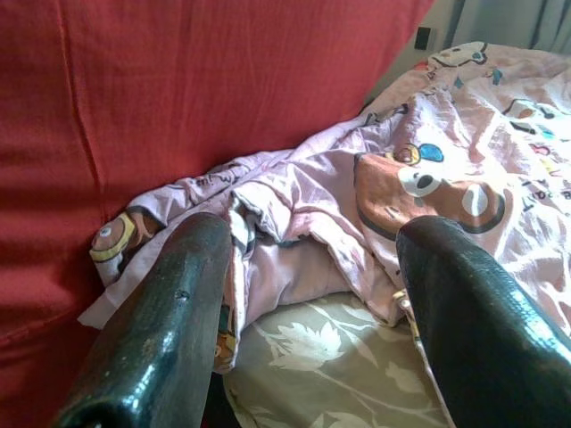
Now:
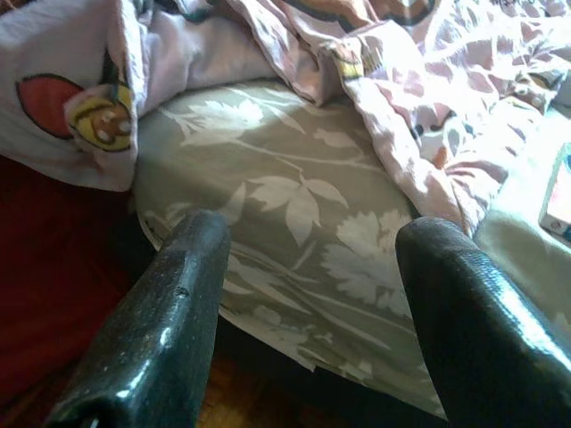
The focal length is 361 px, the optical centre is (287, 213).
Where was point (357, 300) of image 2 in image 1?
out of view
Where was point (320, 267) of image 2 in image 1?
out of view
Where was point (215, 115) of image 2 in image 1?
[300, 340]
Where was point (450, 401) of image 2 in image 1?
on the gripper
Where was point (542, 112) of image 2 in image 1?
out of view
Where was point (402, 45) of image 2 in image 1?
hidden
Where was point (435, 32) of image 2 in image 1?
[504, 241]
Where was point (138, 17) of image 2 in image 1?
[243, 257]
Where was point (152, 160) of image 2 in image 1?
[245, 371]
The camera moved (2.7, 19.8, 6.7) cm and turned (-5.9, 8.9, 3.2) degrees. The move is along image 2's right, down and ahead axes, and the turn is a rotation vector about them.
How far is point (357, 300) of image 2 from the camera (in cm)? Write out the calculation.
Match in image 1: out of view, so can't triangulate
Depth ≈ 31.6 cm
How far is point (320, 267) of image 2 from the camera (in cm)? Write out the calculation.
Match in image 1: out of view, so can't triangulate
Depth ≈ 32.0 cm
